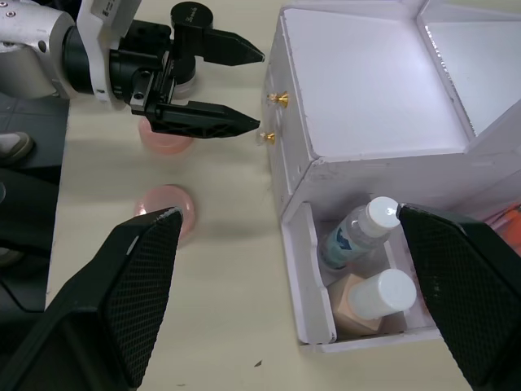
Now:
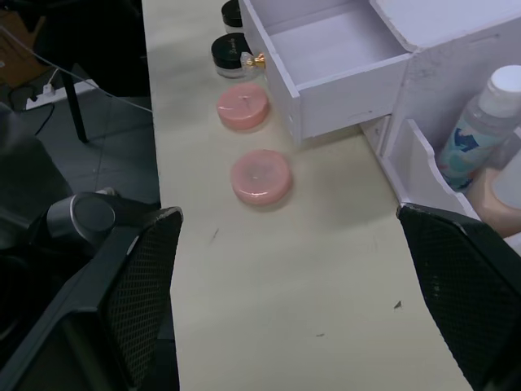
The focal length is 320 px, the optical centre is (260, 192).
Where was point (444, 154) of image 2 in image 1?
[328, 240]
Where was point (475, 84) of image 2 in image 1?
[366, 189]
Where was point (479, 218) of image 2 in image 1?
[335, 313]
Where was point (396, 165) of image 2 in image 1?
[291, 234]
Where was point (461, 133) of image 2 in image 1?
[341, 233]
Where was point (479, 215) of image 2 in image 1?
[335, 310]
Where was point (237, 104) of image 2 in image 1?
hidden
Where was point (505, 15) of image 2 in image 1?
[396, 146]
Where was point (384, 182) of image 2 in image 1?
[279, 242]
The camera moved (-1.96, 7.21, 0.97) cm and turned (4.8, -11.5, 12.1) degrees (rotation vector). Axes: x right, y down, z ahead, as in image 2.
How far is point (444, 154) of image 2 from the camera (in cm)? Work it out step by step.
Match in image 1: (328, 240)
Lens distortion: small
Corrected for the turn = (328, 240) rotated by (-4.8, 11.5, -12.1) degrees = (413, 248)
Disparity in y = 248 - 154 = 94 px
Pixels from centre = 248 - 192 = 56 px
Depth = (focal length * move down - pixels from centre * move ahead) / disparity = (320 * 7.21 - 56 * 0.97) / 94 = (2307.2 - 54.32) / 94 = 2252.88 / 94 = 24.0 cm
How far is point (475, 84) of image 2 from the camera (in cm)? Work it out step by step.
Match in image 1: (366, 189)
Lens distortion: small
Corrected for the turn = (366, 189) rotated by (-4.8, 11.5, -12.1) degrees = (443, 185)
Disparity in y = 185 - 84 = 101 px
Pixels from centre = 185 - 192 = -7 px
Depth = (focal length * move down - pixels from centre * move ahead) / disparity = (320 * 7.21 - (-7) * 0.97) / 101 = (2307.2 - (-6.79)) / 101 = 2313.99 / 101 = 22.9 cm
